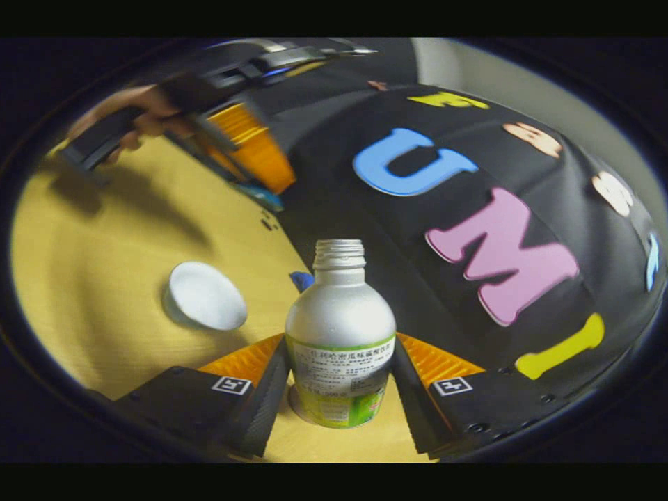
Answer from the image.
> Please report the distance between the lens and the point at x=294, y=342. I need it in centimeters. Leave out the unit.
11.2
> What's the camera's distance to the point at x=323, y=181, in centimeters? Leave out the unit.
63.9
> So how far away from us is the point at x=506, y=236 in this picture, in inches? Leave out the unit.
16.7
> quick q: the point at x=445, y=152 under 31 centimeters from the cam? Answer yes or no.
No
